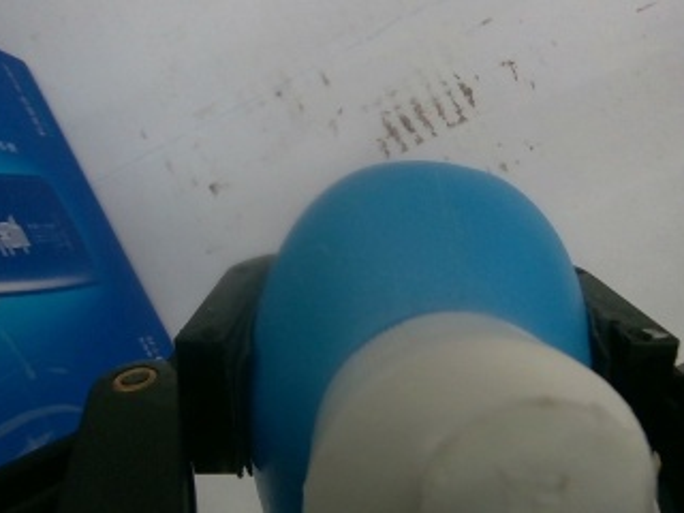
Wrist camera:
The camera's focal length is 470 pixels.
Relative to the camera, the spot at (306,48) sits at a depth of 305 mm.
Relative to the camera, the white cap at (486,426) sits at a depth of 51 mm.
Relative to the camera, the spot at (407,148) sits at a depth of 310 mm.
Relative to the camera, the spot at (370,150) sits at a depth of 311 mm.
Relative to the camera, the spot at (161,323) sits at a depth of 323 mm.
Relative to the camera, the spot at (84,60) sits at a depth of 308 mm.
